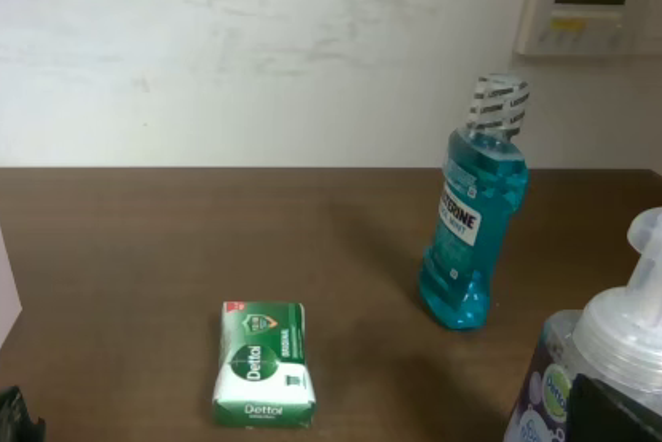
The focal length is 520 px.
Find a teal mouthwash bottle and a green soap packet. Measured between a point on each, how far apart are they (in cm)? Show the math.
Teal mouthwash bottle: at (485, 168), depth: about 32.8 cm
Green soap packet: at (262, 396), depth: about 28.5 cm
Offset in the image plane: about 19.2 cm
Depth offset = 32.8 - 28.5 = 4.3 cm
Straight-line distance = sqrt(offset in the image plane^2 + depth offset^2) = sqrt(19.2^2 + 4.3^2) = 19.7 cm
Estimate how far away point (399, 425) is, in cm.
30.3
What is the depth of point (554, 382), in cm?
22.4
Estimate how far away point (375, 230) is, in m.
0.51
